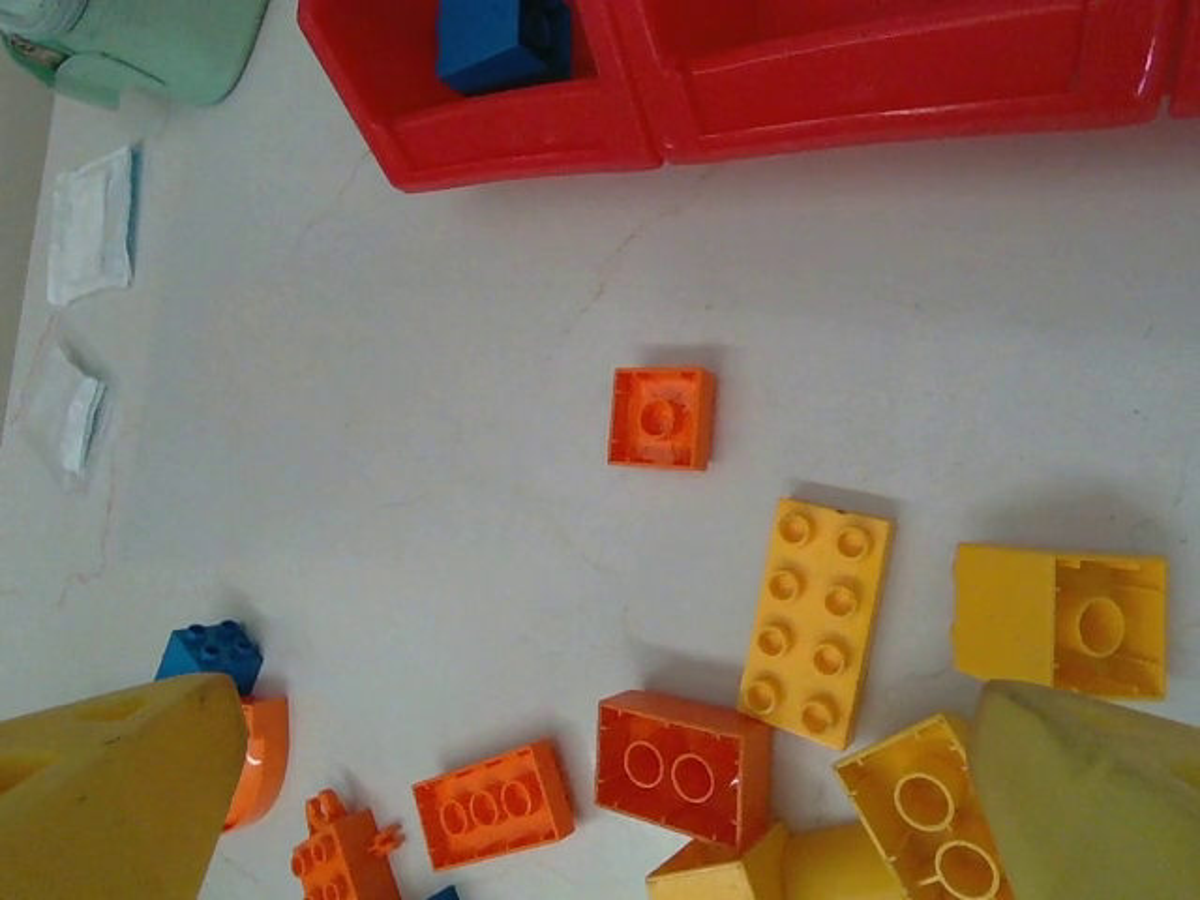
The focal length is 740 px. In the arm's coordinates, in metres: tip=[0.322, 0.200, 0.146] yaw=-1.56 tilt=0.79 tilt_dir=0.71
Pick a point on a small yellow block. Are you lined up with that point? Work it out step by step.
Small yellow block: at (827, 554)
Where the gripper would land if it went straight down: (856, 621)
Offset right in the picture ≈ -0.007 m
Offset up in the picture ≈ 0.017 m
Picture right, in the arm's axes = (cos(yaw), sin(yaw)) = (cos(-1.56), sin(-1.56)) = (0.011, -1.000)
Picture up, in the arm's axes = (-sin(yaw), cos(yaw)) = (1.000, 0.011)
Move = offset right × picture right + offset up × picture up = -0.007 × (0.011, -1.000) + 0.017 × (1.000, 0.011) = (0.017, 0.007) m
Goal = tip + move = (0.322, 0.200) + (0.017, 0.007) = (0.339, 0.207) m
Length of the move = √(0.017² + 0.007²) = 0.018 m
Lined up (within 0.02 m)? 0.018 < 0.02, so yes
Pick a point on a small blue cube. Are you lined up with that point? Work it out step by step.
Small blue cube: at (197, 647)
Where the gripper would land if it went straight down: (856, 621)
Offset right in the picture ≈ -0.300 m
Offset up in the picture ≈ -0.033 m
Picture right, in the arm's axes = (cos(yaw), sin(yaw)) = (cos(-1.56), sin(-1.56)) = (0.011, -1.000)
Picture up, in the arm's axes = (-sin(yaw), cos(yaw)) = (1.000, 0.011)
Move = offset right × picture right + offset up × picture up = -0.300 × (0.011, -1.000) + (-0.033) × (1.000, 0.011) = (-0.036, 0.300) m
Goal = tip + move = (0.322, 0.200) + (-0.036, 0.300) = (0.286, 0.500) m
Length of the move = √((-0.036)² + 0.300²) = 0.302 m
Lined up (within 0.02 m)? 0.302 ≥ 0.02, so no
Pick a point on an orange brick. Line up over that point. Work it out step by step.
Orange brick: at (507, 805)
Where the gripper would land if it went straight down: (856, 621)
Offset right in the picture ≈ -0.120 m
Offset up in the picture ≈ -0.072 m
Picture right, in the arm's axes = (cos(yaw), sin(yaw)) = (cos(-1.56), sin(-1.56)) = (0.011, -1.000)
Picture up, in the arm's axes = (-sin(yaw), cos(yaw)) = (1.000, 0.011)
Move = offset right × picture right + offset up × picture up = -0.120 × (0.011, -1.000) + (-0.072) × (1.000, 0.011) = (-0.073, 0.119) m
Goal = tip + move = (0.322, 0.200) + (-0.073, 0.119) = (0.249, 0.319) m
Length of the move = √((-0.073)² + 0.119²) = 0.140 m
Lined up already (within 0.02 m)? 0.140 ≥ 0.02, so no
